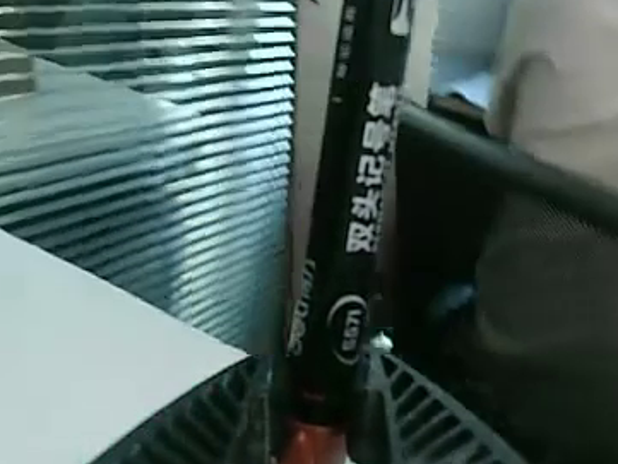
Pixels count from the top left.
Input: How far off is the black marker at [355, 142] from whoever took this picture in millimetres?
Output: About 123 mm
Input: Which of the spot at [218, 21] or the spot at [156, 351] is the shorter distance from the camera?
Output: The spot at [156, 351]
Input: Please compare the spot at [184, 190] and the spot at [398, 461] and say which is nearer to the camera.
Output: The spot at [398, 461]
Input: Report the point-to-point distance between the spot at [218, 21] and the black marker at [355, 142]. Report lengths in millimetres.
Output: About 1039 mm
Input: Calculate the distance from the spot at [89, 31] to the spot at [110, 38]. Report lengths in millimetres.
Output: About 31 mm
Input: Where along the depth axis is the spot at [127, 62], counting from the camera in millimetres?
Output: About 1011 mm
Input: distance camera the spot at [89, 31]
Report lengths in millimetres.
Output: About 956 mm
